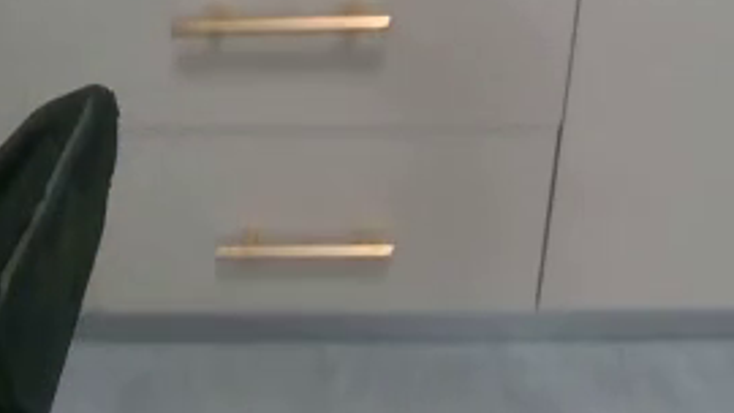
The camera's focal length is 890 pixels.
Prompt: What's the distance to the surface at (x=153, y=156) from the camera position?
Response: 71.0 centimeters, roughly.

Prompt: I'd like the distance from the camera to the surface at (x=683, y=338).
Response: 92.4 centimeters or so.

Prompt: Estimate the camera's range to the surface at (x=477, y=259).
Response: Estimated at 79.6 centimeters.

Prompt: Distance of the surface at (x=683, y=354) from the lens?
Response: Approximately 91.3 centimeters.

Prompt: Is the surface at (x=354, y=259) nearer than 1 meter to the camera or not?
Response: yes

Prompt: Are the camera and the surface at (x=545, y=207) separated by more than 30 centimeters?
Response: yes

